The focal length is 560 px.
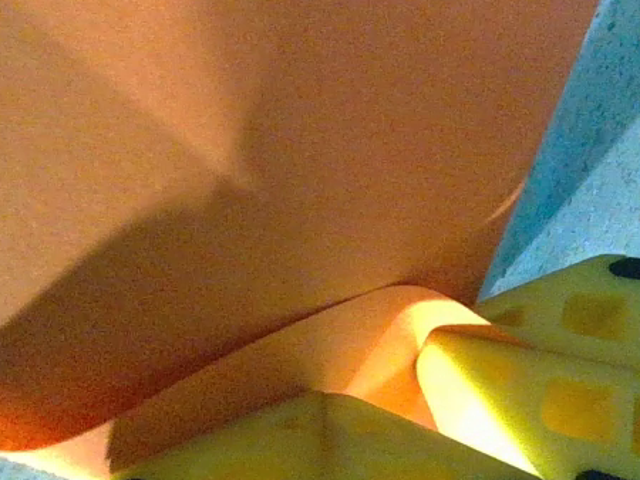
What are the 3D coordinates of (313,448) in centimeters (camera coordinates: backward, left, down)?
(-7.2, 0.1, 2.7)

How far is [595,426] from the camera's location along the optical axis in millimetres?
88

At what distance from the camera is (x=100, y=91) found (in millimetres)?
48

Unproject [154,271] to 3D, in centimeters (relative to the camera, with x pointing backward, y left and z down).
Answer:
(-6.0, 1.8, 0.3)

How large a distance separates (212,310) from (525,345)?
0.06 metres

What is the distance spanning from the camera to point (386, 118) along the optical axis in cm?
7.6

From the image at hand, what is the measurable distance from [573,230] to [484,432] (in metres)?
0.08

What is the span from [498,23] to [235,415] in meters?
0.07

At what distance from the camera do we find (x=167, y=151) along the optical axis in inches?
2.18

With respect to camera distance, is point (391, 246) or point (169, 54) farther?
point (391, 246)

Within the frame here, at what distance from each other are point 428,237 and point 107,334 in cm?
5.7

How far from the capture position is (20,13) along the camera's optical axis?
4.2 cm

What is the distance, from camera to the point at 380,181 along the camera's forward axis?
81mm

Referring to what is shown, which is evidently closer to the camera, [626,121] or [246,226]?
[246,226]

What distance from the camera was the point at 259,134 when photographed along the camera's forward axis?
0.06 meters

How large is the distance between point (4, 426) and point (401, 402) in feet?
0.25

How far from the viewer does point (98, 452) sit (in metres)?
0.06

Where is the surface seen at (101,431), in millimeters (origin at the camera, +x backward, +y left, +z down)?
(-63, 25, 22)

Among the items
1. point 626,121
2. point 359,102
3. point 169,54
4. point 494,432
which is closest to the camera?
point 169,54

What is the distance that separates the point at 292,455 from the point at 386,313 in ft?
0.11

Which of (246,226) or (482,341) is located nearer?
(246,226)

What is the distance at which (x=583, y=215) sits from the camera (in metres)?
0.16

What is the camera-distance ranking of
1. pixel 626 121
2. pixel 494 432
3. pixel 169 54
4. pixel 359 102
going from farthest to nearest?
pixel 626 121 > pixel 494 432 > pixel 359 102 > pixel 169 54
